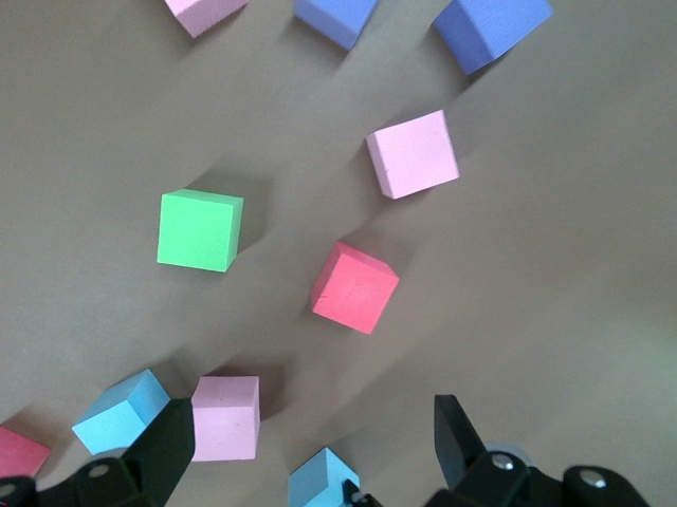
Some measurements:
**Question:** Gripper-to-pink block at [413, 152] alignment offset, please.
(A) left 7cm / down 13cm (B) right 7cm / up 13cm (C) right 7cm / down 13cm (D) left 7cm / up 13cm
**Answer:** B

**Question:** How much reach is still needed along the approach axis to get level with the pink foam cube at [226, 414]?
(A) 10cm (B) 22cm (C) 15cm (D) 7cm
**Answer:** B

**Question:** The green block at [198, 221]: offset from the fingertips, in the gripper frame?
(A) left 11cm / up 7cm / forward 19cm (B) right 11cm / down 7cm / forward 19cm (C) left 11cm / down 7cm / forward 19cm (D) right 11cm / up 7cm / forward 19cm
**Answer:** A

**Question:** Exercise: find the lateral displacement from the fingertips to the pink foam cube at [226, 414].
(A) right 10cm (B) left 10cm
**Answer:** B

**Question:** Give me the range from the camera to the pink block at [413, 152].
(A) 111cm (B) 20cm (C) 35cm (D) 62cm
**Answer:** C

